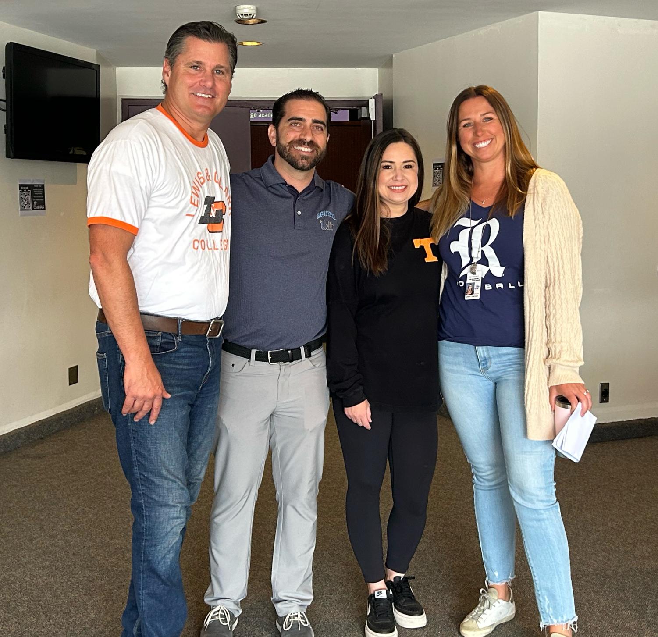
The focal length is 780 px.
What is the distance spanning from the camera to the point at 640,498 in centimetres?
359

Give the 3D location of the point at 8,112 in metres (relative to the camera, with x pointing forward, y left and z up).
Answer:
(4.36, 1.78, 1.15)

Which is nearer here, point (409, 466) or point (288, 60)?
point (409, 466)

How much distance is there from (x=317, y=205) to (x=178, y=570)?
3.58 ft

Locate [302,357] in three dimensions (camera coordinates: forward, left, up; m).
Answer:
(2.30, 0.08, -0.12)

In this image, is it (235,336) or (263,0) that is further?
(263,0)

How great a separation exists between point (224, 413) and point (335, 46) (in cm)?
361

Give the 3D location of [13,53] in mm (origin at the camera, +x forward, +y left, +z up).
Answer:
(4273, 1721, 1444)

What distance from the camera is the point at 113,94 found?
19.6ft

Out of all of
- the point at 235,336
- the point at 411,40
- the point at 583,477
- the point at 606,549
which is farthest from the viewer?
the point at 411,40

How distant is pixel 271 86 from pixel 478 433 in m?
4.45

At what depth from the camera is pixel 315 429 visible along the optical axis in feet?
7.66

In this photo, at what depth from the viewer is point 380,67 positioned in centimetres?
609

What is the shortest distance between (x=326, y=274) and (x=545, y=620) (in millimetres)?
1146

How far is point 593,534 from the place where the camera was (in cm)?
317

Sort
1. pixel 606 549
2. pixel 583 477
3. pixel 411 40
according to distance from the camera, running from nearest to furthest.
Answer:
pixel 606 549 < pixel 583 477 < pixel 411 40

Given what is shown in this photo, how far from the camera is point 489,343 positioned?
221cm

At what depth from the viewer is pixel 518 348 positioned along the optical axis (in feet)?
7.20

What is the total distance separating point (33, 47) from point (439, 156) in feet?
8.41

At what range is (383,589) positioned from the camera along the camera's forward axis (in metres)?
2.40

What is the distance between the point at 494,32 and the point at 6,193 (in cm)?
297

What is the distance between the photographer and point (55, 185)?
4992 millimetres
